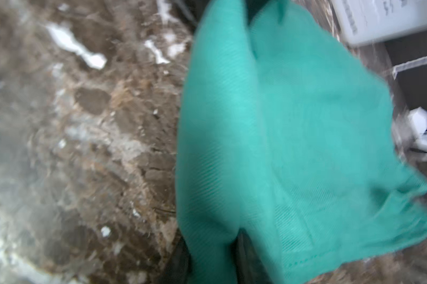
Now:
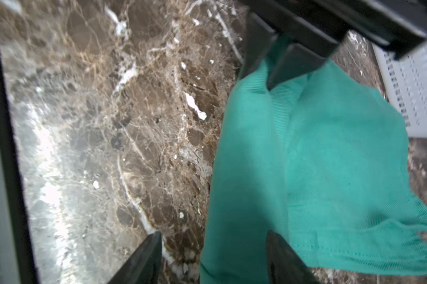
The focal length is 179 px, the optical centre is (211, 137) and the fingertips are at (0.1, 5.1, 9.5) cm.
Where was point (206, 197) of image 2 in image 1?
[143, 188]
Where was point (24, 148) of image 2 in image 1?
out of view
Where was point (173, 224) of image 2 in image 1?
[95, 251]
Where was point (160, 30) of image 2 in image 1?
out of view
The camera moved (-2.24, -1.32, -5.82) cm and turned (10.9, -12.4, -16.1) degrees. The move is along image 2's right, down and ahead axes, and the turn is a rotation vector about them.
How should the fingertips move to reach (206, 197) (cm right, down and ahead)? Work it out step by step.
Match in image 1: (143, 188)
Lens distortion: small
Corrected for the turn = (143, 188) rotated by (-10.9, 12.4, 16.1) degrees = (165, 206)
Shift in x = 165 − 206 = -41 px
Pixels from centre = 165 − 211 = -46 px
Depth = (focal length × move right − pixels from centre × move ahead) ÷ shift = (179 × (-2.24) − (-46) × (-5.82)) ÷ (-41) = (-400.96 − 267.72) ÷ (-41) = -668.68 ÷ (-41) = 16.3 cm
Right of the camera ≈ -0.4 cm
Down from the camera ≈ 5.1 cm
From the fingertips = (right, down, depth) − fingertips = (-0.4, 5.1, 16.3) − (0.1, 5.1, 9.5) = (-0.5, 0.0, 6.8) cm
Between the fingers? no
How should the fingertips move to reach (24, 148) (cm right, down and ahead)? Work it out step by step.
Match in image 1: out of view, so can't triangulate
Depth by eye ≈ 12.1 cm
Right of the camera = (x − centre x) × depth ÷ focal length = (24 − 211) × 12.1 ÷ 179 = -12.6 cm
Down from the camera = (y − centre y) × depth ÷ focal length = (148 − 137) × 12.1 ÷ 179 = 0.7 cm
From the fingertips = (right, down, depth) − fingertips = (-12.6, 0.7, 12.1) − (0.1, 5.1, 9.5) = (-12.7, -4.4, 2.6) cm
Between the fingers? no
